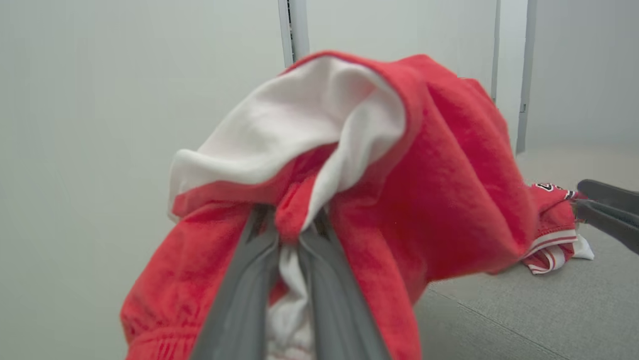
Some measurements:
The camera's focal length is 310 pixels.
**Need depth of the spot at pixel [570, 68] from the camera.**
1139 millimeters

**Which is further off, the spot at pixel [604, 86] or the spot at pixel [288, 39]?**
the spot at pixel [604, 86]

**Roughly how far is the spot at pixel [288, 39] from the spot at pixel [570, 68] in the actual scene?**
1070 millimeters

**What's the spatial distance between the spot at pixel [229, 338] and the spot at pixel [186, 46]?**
632 millimeters

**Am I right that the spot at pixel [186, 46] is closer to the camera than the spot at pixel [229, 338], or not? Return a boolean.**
false

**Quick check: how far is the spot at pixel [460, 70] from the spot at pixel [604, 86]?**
463 millimeters

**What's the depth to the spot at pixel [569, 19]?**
1094 millimeters

